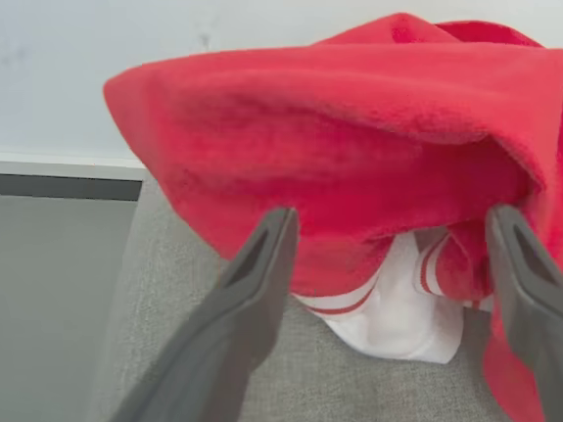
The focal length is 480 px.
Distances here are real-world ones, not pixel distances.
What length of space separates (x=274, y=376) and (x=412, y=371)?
5.2 centimetres

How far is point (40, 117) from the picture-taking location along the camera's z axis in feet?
1.963

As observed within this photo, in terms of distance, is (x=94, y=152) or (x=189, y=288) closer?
(x=189, y=288)

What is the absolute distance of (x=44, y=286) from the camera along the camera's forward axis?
588mm

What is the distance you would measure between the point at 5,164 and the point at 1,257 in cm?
11.3

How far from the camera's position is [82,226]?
63.9 cm

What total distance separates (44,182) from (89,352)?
0.775ft

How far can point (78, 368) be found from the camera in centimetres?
53.0

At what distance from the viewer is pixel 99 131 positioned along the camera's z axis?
1.979ft

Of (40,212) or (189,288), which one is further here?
(40,212)

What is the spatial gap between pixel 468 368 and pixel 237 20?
0.409 metres

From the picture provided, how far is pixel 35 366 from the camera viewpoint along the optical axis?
533 mm

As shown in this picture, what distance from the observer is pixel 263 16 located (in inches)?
18.62

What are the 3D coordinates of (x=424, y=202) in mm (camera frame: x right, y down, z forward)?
(42, -3, 135)

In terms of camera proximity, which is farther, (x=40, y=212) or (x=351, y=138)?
(x=40, y=212)

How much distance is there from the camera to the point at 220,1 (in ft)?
1.537

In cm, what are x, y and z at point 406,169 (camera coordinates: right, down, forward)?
(3.6, -1.2, 13.3)
